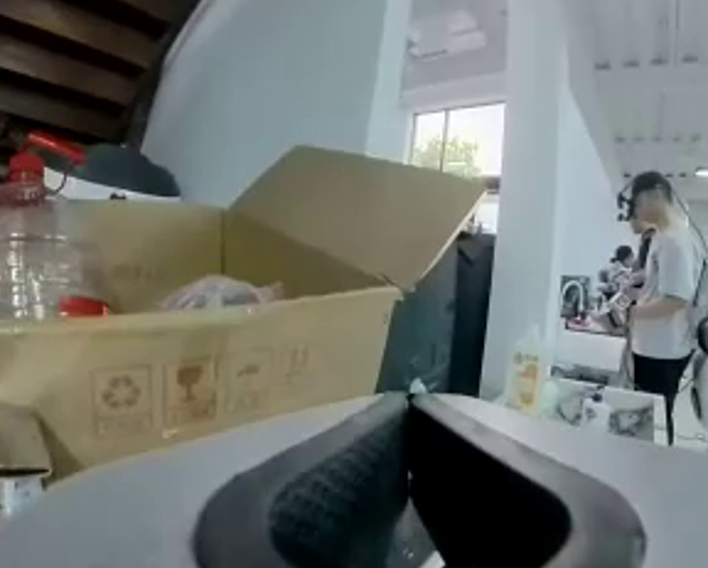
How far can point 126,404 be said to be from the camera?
306 mm

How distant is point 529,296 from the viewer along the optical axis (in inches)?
53.54

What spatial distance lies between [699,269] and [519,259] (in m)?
1.003

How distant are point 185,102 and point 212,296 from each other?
1562 mm

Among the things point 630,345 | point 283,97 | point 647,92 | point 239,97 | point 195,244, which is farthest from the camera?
point 647,92

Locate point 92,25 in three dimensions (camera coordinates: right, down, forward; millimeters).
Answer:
(-1274, -1125, 1308)

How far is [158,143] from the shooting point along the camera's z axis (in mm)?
1827

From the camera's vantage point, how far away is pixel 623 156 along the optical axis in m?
3.973

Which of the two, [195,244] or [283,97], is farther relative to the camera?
[283,97]

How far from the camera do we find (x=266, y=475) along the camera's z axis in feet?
0.244

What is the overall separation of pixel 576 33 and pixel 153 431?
9.719ft

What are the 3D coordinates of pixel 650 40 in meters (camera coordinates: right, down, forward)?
(2.171, -1.730, 1.827)

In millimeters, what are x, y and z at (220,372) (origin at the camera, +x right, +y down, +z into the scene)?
(-129, 87, 358)

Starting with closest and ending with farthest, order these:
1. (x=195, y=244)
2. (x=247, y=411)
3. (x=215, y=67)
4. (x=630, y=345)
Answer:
(x=247, y=411) → (x=195, y=244) → (x=215, y=67) → (x=630, y=345)

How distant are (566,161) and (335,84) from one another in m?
1.063

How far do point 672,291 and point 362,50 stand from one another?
1.764m

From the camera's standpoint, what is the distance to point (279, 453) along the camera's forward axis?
84 millimetres

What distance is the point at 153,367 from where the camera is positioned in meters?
0.314

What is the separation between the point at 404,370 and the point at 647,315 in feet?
4.574

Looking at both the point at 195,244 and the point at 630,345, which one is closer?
the point at 195,244

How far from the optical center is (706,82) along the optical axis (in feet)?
5.975

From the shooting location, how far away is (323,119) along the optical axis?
2.969ft

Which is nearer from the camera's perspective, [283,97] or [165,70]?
[283,97]
